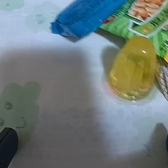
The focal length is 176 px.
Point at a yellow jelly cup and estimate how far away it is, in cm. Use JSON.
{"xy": [132, 69], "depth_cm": 11.5}
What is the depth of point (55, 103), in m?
0.128
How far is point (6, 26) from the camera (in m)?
0.185
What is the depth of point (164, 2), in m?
0.144
